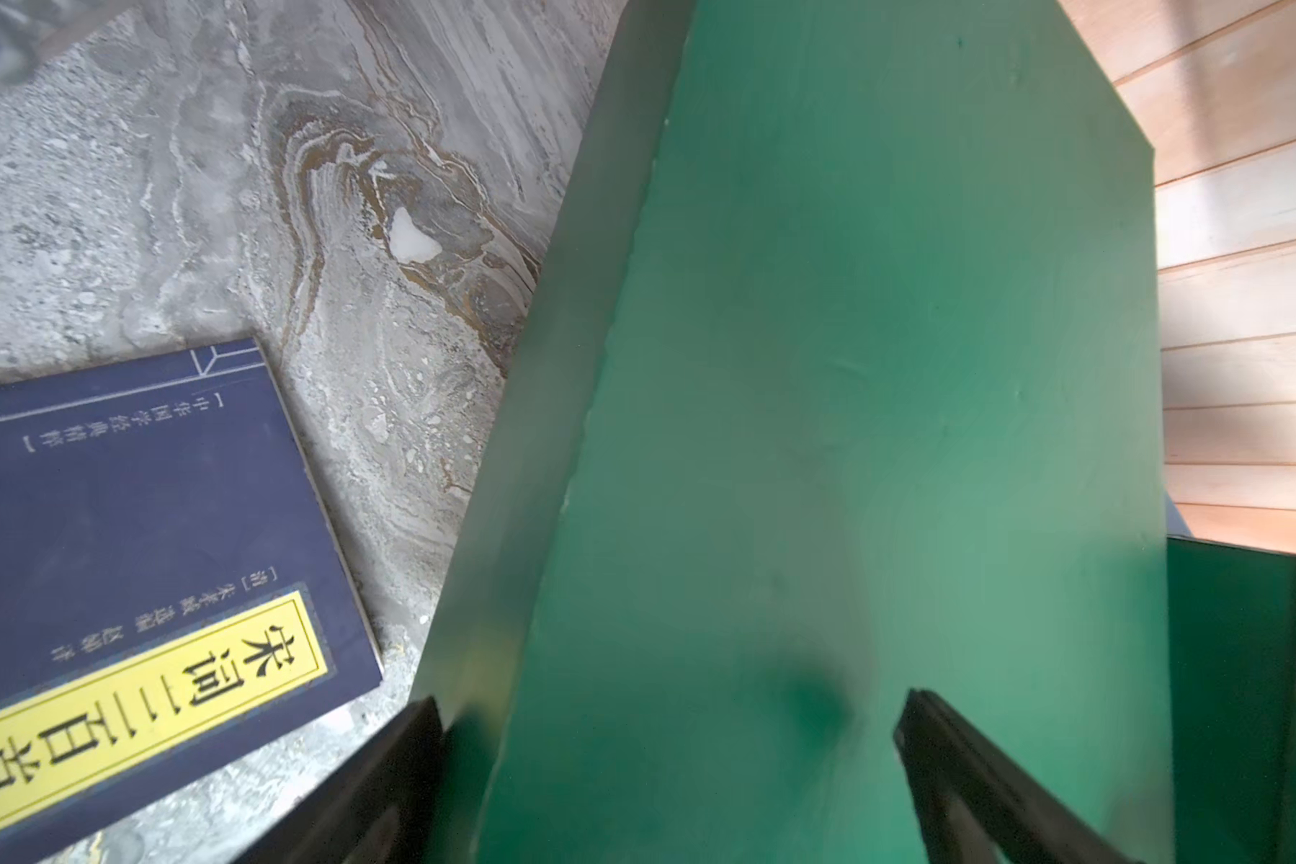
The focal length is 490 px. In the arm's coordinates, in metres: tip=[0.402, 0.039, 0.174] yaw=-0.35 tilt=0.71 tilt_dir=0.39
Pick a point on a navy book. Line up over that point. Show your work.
Navy book: at (183, 634)
Spot straight below the gripper: (674, 715)
Offset right in the image ≈ -0.104 m
Offset up in the image ≈ -0.010 m (measured parallel to the ground, though from here the point appears above the landing spot)
Image right, in the arm's axes = (cos(yaw), sin(yaw)) = (cos(-0.35), sin(-0.35)) = (0.939, -0.343)
Image up, in the arm's axes = (-sin(yaw), cos(yaw)) = (0.343, 0.939)
Move = offset right × image right + offset up × image up = -0.104 × (0.939, -0.343) + (-0.010) × (0.343, 0.939) = (-0.101, 0.026) m
Target = tip + move = (0.402, 0.039) + (-0.101, 0.026) = (0.301, 0.065) m
Length of the move = √((-0.101)² + 0.026²) = 0.104 m
Lined up already (within 0.02 m)? 0.104 ≥ 0.02, so no
